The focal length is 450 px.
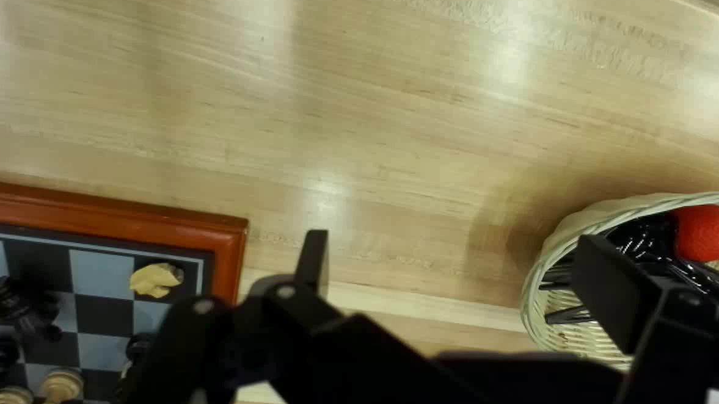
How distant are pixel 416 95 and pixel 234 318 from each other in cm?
21.2

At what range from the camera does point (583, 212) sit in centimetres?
32.3

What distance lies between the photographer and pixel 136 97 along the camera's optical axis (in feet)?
0.900

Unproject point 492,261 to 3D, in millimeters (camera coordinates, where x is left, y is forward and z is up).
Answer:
(-107, 359, -48)

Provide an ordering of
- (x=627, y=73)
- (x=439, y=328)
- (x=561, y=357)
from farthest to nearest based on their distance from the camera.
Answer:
(x=439, y=328)
(x=627, y=73)
(x=561, y=357)

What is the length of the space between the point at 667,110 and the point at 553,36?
0.109m

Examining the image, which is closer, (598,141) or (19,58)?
(19,58)

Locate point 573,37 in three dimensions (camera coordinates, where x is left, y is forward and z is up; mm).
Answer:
(-132, 272, 101)

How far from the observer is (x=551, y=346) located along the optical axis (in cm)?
34.0

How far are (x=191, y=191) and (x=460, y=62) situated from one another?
0.197 metres

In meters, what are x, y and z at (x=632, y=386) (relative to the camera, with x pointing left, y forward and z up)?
(-0.046, 0.074, -0.031)

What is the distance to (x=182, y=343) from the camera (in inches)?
3.68

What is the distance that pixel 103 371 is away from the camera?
1.182 ft

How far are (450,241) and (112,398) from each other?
0.304 meters

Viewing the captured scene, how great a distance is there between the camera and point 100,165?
29.4 cm

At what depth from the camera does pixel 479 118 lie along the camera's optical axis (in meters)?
0.296

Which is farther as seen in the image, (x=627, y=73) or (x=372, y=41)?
(x=627, y=73)

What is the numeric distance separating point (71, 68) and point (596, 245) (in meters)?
0.286

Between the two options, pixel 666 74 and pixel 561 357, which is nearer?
pixel 561 357

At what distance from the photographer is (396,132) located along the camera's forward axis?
0.976 ft

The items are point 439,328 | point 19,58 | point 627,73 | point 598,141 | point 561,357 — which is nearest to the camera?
point 561,357

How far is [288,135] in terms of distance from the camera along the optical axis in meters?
0.294

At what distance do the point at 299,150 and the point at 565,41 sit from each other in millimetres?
181
